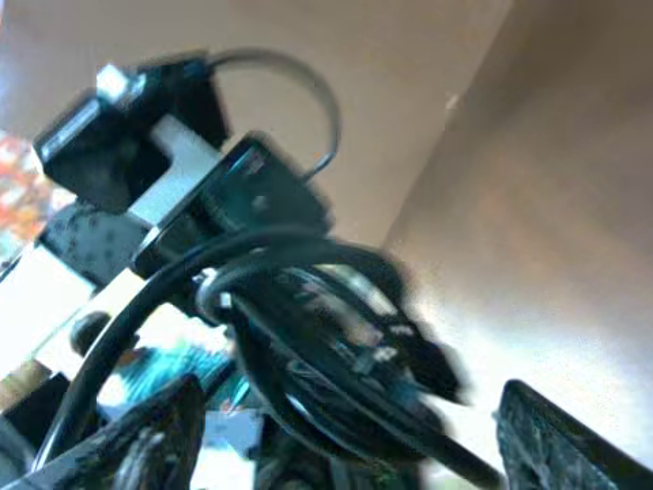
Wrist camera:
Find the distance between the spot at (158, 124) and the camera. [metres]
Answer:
Its depth is about 0.218 m.
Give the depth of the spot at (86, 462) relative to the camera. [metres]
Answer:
It's 0.063 m away.
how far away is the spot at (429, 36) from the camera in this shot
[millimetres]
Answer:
757 mm, roughly.
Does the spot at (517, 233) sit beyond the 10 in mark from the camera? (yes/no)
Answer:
Yes
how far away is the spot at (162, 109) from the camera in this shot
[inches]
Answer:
8.7 in.
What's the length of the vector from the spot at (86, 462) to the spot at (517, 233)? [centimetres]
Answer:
Around 45.7 cm.
